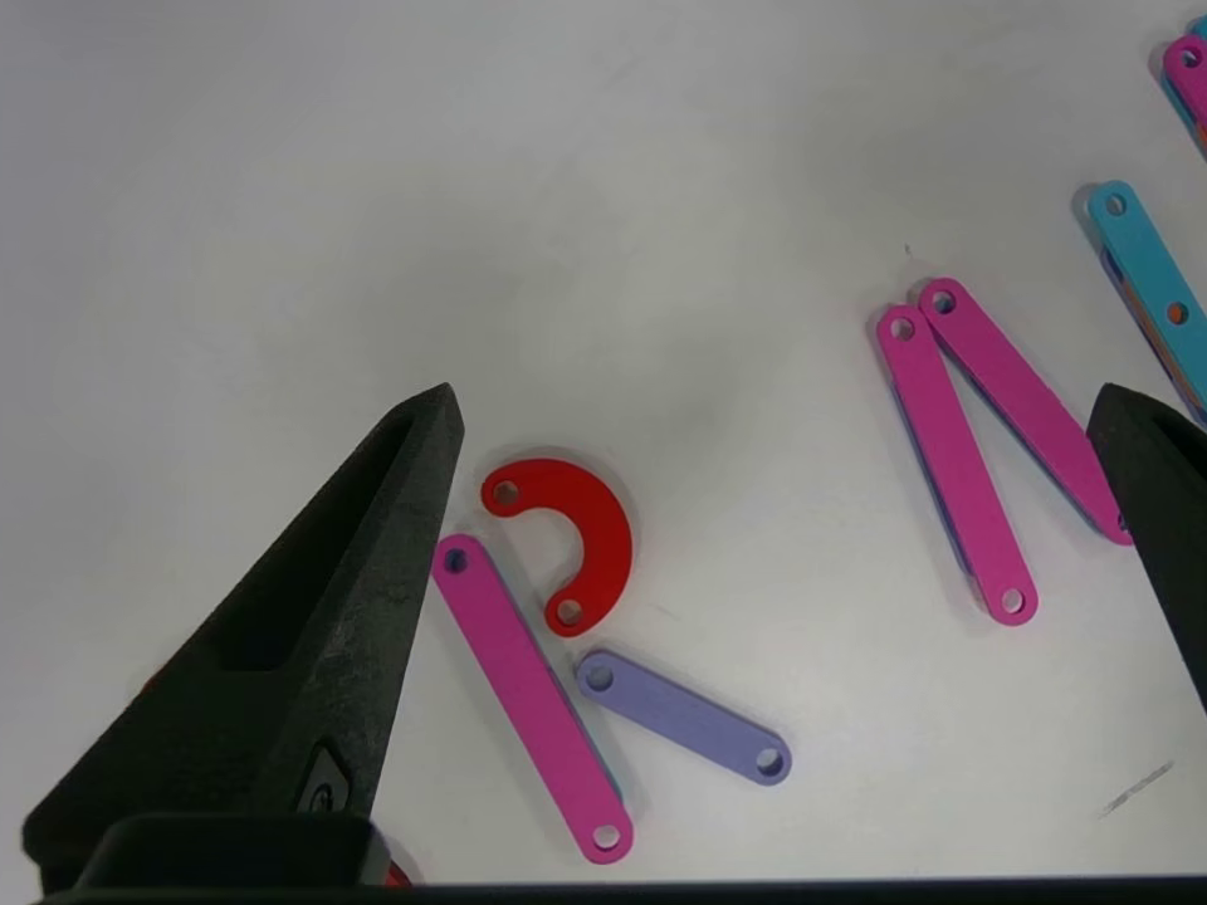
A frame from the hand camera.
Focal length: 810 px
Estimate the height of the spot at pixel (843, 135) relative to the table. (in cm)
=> about 0.0 cm
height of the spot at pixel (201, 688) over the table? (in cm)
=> about 23.6 cm
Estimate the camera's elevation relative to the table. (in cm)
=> about 31.3 cm
